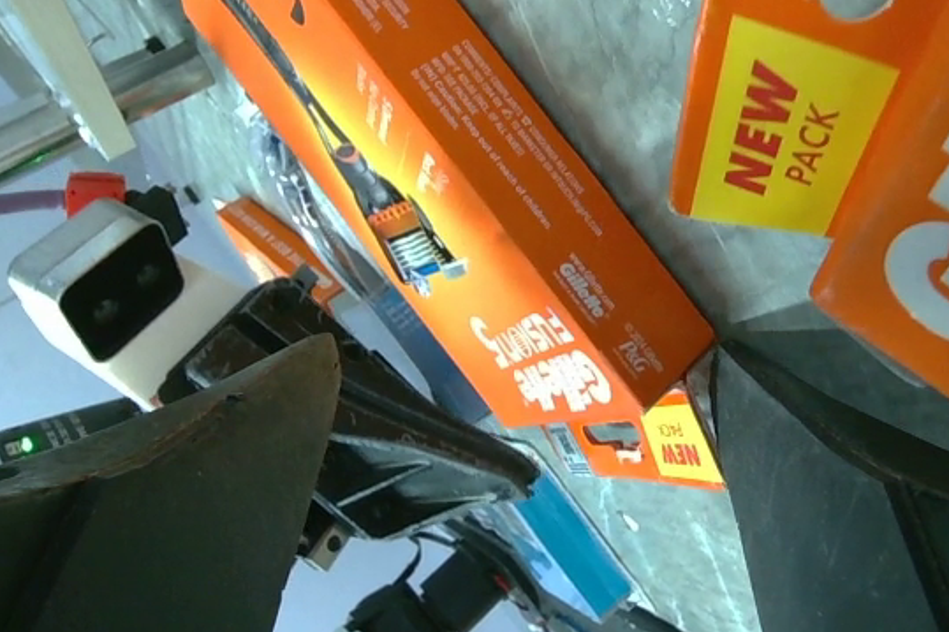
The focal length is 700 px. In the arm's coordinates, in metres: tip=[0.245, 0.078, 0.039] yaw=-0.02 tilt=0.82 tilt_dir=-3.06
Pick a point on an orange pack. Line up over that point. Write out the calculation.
Orange pack: at (330, 16)
Going straight down, the gripper lands at: (544, 334)
Offset right in the picture ≈ -0.062 m
Offset up in the picture ≈ 0.050 m
Picture right, in the arm's axes = (cos(yaw), sin(yaw)) = (cos(-0.02), sin(-0.02)) = (1.000, -0.020)
Picture up, in the arm's axes = (-sin(yaw), cos(yaw)) = (0.020, 1.000)
Move = offset right × picture right + offset up × picture up = -0.062 × (1.000, -0.020) + 0.050 × (0.020, 1.000) = (-0.061, 0.051) m
Target = tip + move = (0.245, 0.078) + (-0.061, 0.051) = (0.184, 0.129) m
Distance to move = √((-0.061)² + 0.051²) = 0.080 m
Lined up to begin with (within 0.02 m)? 0.080 ≥ 0.02, so no
